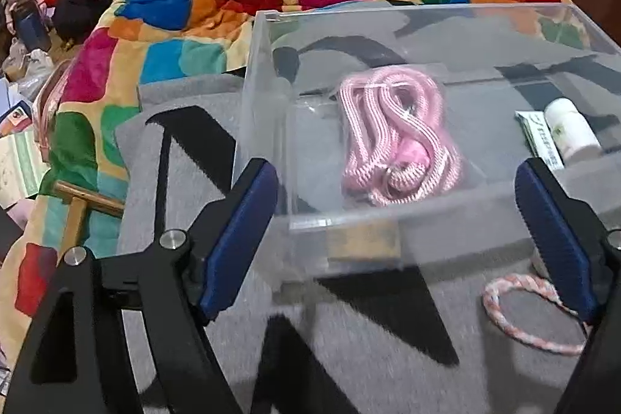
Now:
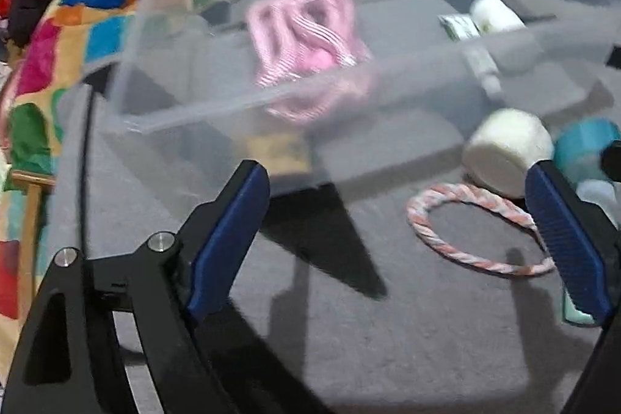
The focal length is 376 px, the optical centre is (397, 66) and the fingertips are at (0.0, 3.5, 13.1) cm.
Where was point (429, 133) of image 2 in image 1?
[503, 227]
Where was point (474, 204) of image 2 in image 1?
[536, 292]
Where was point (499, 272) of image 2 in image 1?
[550, 350]
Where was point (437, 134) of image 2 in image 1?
[510, 228]
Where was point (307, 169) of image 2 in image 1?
[397, 254]
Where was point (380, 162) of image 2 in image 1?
[459, 250]
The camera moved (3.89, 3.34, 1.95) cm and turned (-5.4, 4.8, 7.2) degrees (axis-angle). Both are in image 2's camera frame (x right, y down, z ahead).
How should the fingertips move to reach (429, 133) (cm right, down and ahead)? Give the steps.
Same point in image 1: (503, 227)
Lens distortion: too large to triangulate
Depth ≈ 17.5 cm
Right of the camera = (x - centre x) * depth / focal length = (429 - 397) * 17.5 / 376 = 1.5 cm
Down from the camera = (y - centre y) * depth / focal length = (133 - 66) * 17.5 / 376 = 3.1 cm
From the fingertips = (right, down, depth) - fingertips = (1.5, 3.1, 17.5) - (0.0, 3.5, 13.1) = (1.5, -0.4, 4.4) cm
Would the fingertips close on that exact spot? no
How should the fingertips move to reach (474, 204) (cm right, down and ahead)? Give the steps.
Same point in image 1: (536, 292)
Lens distortion: too large to triangulate
Depth ≈ 16.7 cm
Right of the camera ≈ 3.6 cm
Down from the camera ≈ 6.5 cm
From the fingertips = (right, down, depth) - fingertips = (3.6, 6.5, 16.7) - (0.0, 3.5, 13.1) = (3.6, 3.0, 3.6) cm
Would the fingertips close on that exact spot? no
